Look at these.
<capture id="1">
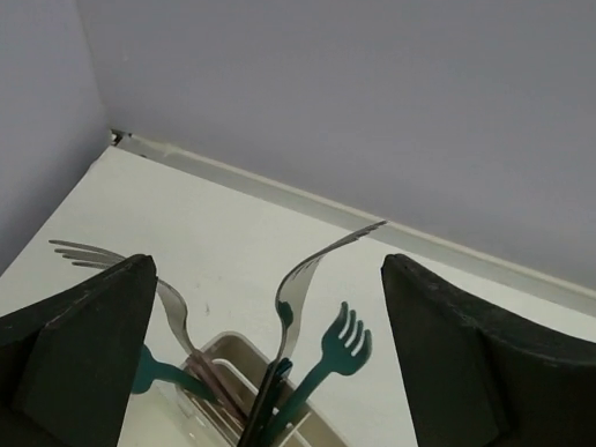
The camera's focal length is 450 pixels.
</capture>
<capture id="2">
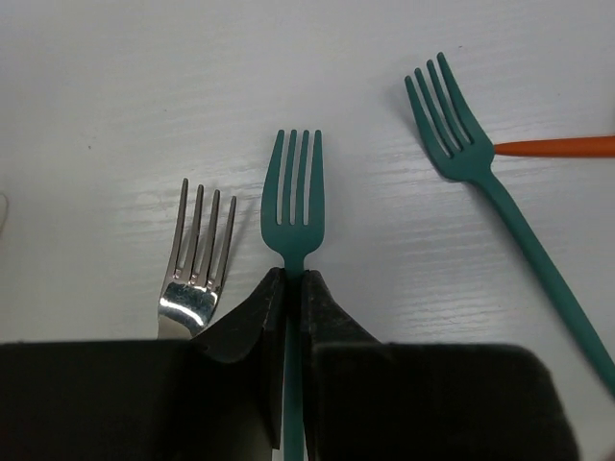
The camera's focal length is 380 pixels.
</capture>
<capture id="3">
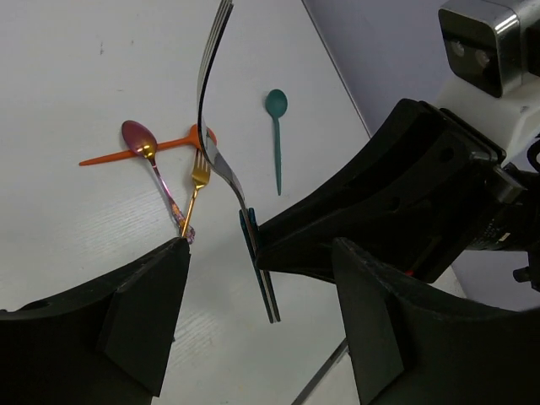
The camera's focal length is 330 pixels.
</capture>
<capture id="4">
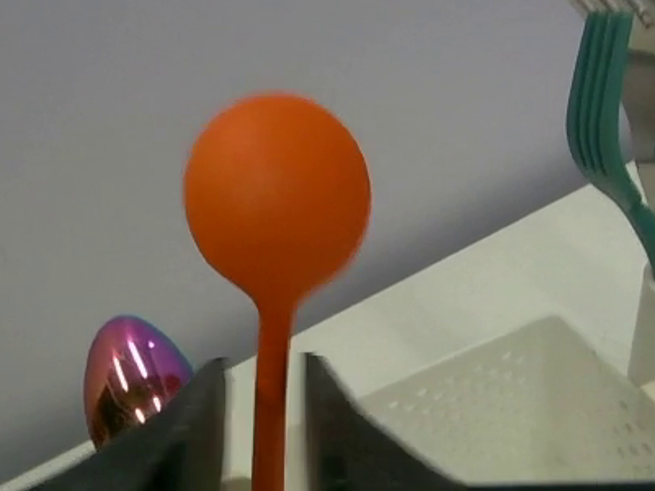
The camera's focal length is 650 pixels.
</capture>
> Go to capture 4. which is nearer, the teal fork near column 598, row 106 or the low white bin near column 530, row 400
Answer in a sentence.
Measured from the camera, the closer of the teal fork near column 598, row 106 and the low white bin near column 530, row 400 is the teal fork.
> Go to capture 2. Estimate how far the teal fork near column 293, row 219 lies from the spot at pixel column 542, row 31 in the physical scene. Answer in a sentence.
A string stretched from the spot at pixel column 542, row 31 to the teal fork near column 293, row 219 would measure 12.1 cm.
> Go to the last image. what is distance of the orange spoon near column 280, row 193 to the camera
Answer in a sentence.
The picture puts the orange spoon near column 280, row 193 at a depth of 13.2 cm.
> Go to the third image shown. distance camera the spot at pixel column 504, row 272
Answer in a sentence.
Along the camera's viewing axis, the spot at pixel column 504, row 272 is 69.0 cm out.
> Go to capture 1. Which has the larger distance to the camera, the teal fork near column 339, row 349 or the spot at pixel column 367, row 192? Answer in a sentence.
Out of the teal fork near column 339, row 349 and the spot at pixel column 367, row 192, the one further from the camera is the spot at pixel column 367, row 192.
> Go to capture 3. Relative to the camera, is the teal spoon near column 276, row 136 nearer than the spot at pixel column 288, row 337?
No
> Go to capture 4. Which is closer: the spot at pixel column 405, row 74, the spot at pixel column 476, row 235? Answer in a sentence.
In the comparison between the spot at pixel column 405, row 74 and the spot at pixel column 476, row 235, the closer to the camera is the spot at pixel column 405, row 74.
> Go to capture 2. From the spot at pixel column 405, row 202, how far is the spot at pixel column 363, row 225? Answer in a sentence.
Taking depth into account, the spot at pixel column 405, row 202 and the spot at pixel column 363, row 225 are 1.9 cm apart.
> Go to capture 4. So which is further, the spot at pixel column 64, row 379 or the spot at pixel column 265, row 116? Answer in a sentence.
Seen from the camera, of the spot at pixel column 64, row 379 and the spot at pixel column 265, row 116 the further one is the spot at pixel column 64, row 379.
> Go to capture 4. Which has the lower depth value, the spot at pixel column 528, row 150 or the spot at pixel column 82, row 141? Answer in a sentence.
Weighing the spot at pixel column 528, row 150 against the spot at pixel column 82, row 141 for camera distance, the nearer is the spot at pixel column 82, row 141.
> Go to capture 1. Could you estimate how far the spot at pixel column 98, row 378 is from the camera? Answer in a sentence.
From where the picture was taken, the spot at pixel column 98, row 378 is about 10.6 cm away.
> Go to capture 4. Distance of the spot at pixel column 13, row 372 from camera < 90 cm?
Yes
